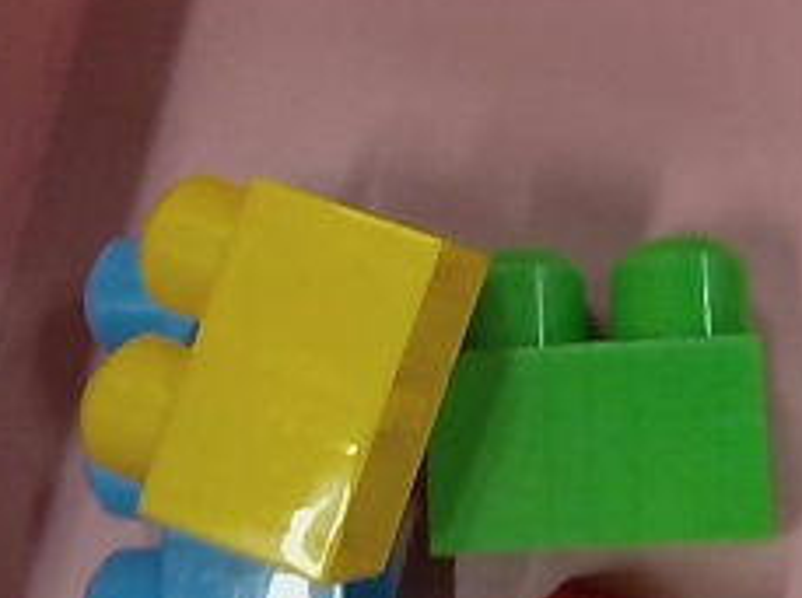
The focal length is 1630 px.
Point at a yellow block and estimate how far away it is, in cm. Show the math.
Pixel: (271, 438)
Edge pixels: (215, 542), (329, 200)
Size in the image = sqrt((329 - 215)**2 + (542 - 200)**2) = 360 px
Real size ~ 6.2 cm
Distance = focal length * real size / size in the image = 1630 * 6.2 / 360 = 28.1 cm
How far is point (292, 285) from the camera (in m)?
0.279
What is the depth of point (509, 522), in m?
0.296
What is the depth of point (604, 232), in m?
0.338
